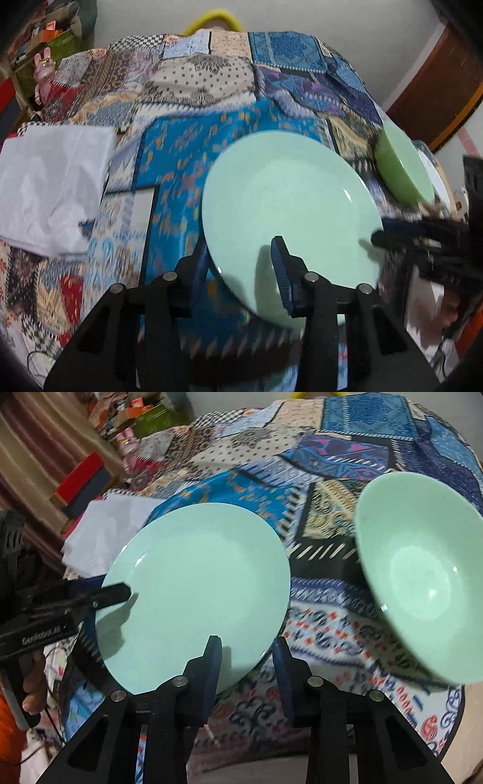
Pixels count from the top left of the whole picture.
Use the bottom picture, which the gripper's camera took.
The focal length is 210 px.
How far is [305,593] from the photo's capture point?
0.139 m

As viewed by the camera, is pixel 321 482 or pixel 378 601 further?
pixel 321 482

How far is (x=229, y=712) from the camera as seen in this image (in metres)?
0.115

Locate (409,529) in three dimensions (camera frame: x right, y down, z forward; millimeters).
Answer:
(126, -45, 112)

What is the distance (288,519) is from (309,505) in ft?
0.084

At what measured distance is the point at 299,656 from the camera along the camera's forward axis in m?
0.117

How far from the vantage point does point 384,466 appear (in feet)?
0.597

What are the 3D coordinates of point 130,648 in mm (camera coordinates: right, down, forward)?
(-90, 49, 145)

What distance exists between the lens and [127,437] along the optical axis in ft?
1.938

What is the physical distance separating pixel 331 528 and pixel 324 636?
3.63 inches

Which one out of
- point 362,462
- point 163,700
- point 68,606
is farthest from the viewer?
point 362,462

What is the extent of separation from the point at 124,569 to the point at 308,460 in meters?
0.258

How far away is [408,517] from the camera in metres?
0.108

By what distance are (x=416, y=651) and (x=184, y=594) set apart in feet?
0.534

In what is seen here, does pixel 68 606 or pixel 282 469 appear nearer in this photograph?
pixel 68 606

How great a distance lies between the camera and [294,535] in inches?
6.68

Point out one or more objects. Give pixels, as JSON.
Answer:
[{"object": "green bowl", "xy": [440, 586]}]

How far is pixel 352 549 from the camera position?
5.34 inches
